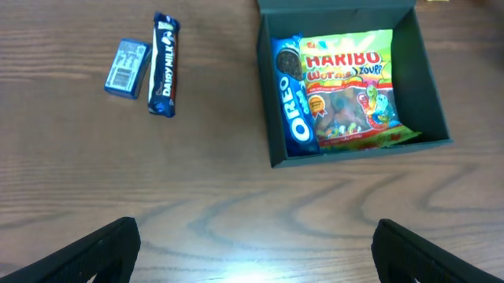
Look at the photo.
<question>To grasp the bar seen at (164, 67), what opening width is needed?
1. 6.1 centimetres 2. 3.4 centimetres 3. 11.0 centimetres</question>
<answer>2</answer>
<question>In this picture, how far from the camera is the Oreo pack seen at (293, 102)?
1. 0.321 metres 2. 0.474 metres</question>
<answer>1</answer>
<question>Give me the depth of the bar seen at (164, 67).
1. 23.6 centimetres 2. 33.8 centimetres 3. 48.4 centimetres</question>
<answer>2</answer>
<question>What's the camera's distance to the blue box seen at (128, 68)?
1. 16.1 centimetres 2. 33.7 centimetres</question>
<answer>2</answer>
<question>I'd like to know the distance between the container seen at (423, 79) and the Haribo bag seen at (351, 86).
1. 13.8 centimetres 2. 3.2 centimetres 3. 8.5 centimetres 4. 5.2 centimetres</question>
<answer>3</answer>
